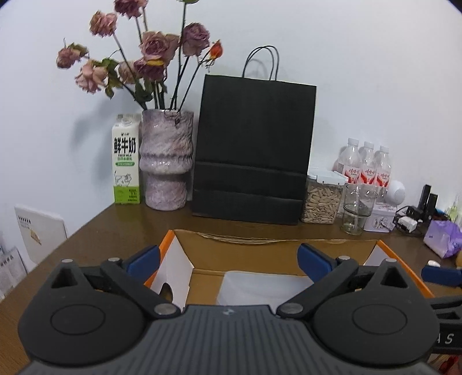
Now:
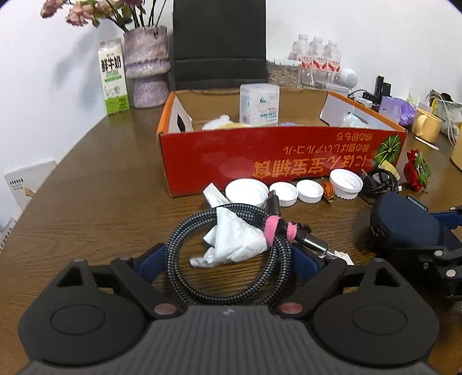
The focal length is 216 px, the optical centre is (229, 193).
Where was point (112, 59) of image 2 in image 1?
[126, 140]
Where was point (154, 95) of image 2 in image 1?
[168, 198]
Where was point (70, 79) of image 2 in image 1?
[87, 144]
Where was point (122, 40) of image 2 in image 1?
[141, 119]
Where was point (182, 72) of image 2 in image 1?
[202, 180]
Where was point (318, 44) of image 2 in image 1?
[369, 151]
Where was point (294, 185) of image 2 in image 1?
out of view
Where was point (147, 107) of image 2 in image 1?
[158, 209]
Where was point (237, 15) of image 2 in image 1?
[279, 111]
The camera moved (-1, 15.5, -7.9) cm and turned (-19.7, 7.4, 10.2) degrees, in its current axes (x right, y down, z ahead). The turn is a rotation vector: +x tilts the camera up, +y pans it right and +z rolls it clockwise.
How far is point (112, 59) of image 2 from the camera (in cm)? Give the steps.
Same point in image 1: (126, 140)
Lens distortion: too large to triangulate
Estimated depth ≈ 46.5 cm
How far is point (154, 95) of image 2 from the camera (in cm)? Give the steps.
Same point in image 1: (168, 198)
Lens distortion: too large to triangulate
Estimated depth ≈ 54.9 cm
